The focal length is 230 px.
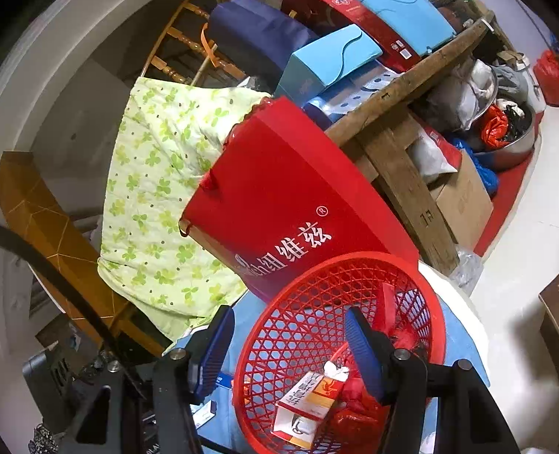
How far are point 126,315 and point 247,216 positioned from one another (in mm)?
1324

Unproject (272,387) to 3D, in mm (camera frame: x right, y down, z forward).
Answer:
(-12, 214, 250)

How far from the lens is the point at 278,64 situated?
0.51 metres

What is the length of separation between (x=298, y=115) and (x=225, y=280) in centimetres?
94.9

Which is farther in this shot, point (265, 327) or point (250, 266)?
point (250, 266)

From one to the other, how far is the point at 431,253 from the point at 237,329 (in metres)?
0.64

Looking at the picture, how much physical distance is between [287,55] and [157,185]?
3.201 ft

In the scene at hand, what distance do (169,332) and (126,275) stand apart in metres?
0.46

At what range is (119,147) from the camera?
110.2 cm

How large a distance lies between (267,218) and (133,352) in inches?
56.09

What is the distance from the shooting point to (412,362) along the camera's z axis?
0.06 m

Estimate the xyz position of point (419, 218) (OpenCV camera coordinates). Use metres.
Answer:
(0.347, -0.027, 0.490)

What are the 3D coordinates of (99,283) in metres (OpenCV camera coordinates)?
(-1.171, 0.329, 1.099)

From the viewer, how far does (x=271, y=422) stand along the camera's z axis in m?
0.18

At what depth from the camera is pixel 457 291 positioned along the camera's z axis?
0.27 m

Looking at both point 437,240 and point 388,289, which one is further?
point 437,240

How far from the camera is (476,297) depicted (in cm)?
42.0

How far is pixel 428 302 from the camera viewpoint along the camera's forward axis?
142 mm

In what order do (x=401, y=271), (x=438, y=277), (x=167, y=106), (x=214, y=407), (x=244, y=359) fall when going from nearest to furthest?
1. (x=401, y=271)
2. (x=244, y=359)
3. (x=438, y=277)
4. (x=214, y=407)
5. (x=167, y=106)

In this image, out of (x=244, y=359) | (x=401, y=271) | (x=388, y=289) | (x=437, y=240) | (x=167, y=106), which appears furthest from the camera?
(x=167, y=106)

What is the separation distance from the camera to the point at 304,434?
0.499 feet

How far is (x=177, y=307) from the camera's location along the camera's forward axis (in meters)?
1.07

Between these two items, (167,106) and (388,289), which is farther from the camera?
(167,106)
